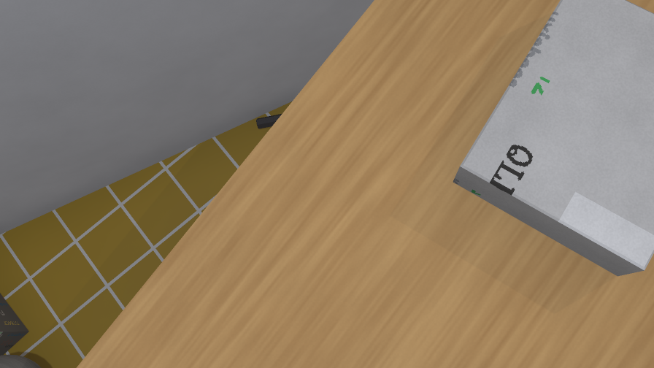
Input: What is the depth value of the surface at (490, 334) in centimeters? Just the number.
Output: 23.7
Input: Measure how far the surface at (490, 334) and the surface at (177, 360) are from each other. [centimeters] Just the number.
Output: 12.1
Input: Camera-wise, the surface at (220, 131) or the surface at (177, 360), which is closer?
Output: surface at (177, 360)
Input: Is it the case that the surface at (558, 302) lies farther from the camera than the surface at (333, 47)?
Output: no
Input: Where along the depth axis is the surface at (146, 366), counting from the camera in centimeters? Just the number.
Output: 24.7
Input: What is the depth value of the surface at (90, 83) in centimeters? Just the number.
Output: 39.6
